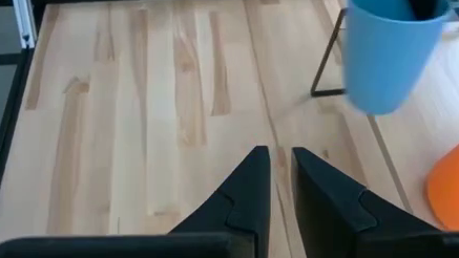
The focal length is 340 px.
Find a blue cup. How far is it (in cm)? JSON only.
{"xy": [391, 41], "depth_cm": 26.0}
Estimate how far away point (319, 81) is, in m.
0.589
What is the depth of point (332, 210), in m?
0.073
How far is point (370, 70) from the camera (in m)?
0.288
